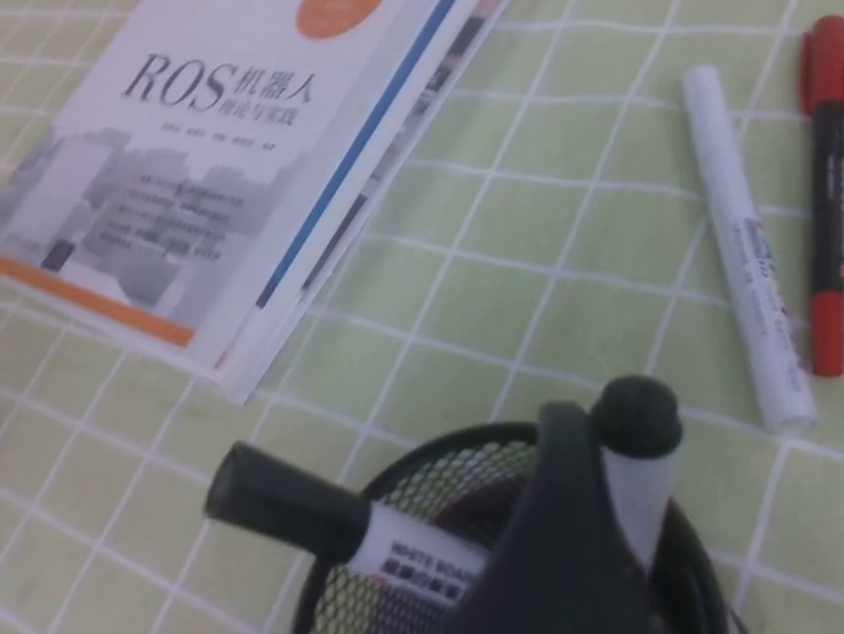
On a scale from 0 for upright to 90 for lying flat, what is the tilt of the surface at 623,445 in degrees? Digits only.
48

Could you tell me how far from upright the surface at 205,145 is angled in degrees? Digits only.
89

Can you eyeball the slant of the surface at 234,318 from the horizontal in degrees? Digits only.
66

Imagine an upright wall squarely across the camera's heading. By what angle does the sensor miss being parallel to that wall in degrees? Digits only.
50

